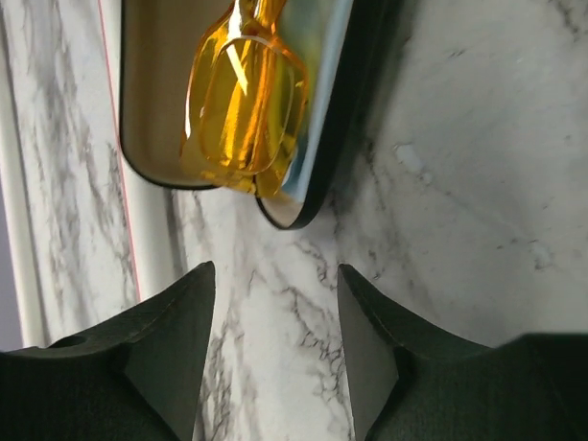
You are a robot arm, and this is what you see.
Measured from the camera, the closer of the spot at x=260, y=404 and the spot at x=66, y=150 is the spot at x=260, y=404.
Measured from the camera, the closer of the spot at x=135, y=182 and the spot at x=299, y=289 is the spot at x=299, y=289.
Measured from the camera, the closer of the spot at x=455, y=341 and the spot at x=466, y=82 is the spot at x=455, y=341.
The distance from the camera to the spot at x=176, y=415 is 96mm.
From the spot at x=455, y=341 to the spot at x=260, y=404 it is 171mm.
The vector from the spot at x=176, y=415 to the spot at x=466, y=82 has a length of 135mm.
The vector from the spot at x=66, y=150 to the spot at x=135, y=182 has a length of 207mm.
